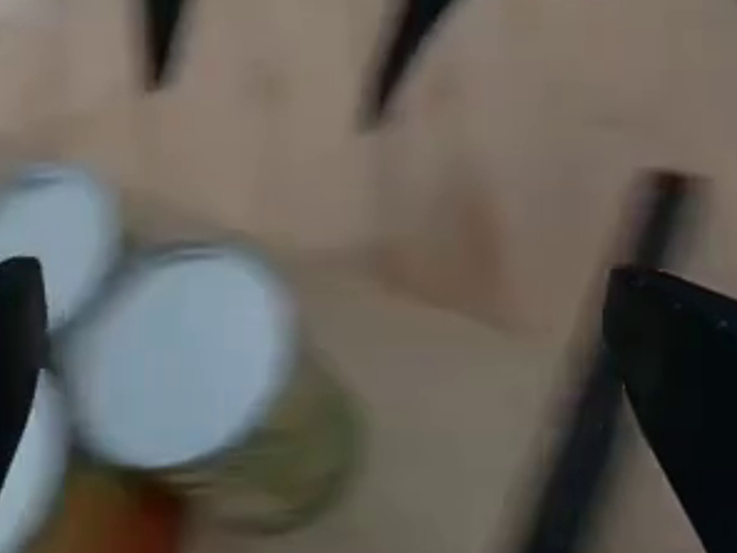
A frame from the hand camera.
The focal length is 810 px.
Depth to the can @ (x=210, y=407), please. Answer in cm. 21.2
Give me the width of the can @ (x=210, y=407), please. Answer in cm. 6.2
